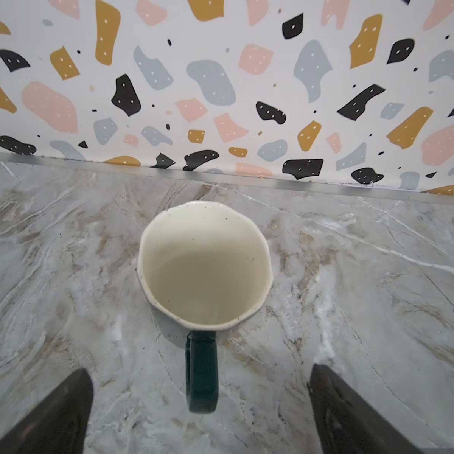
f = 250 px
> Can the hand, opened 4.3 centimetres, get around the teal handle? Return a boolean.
True
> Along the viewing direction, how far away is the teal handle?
About 14.4 centimetres
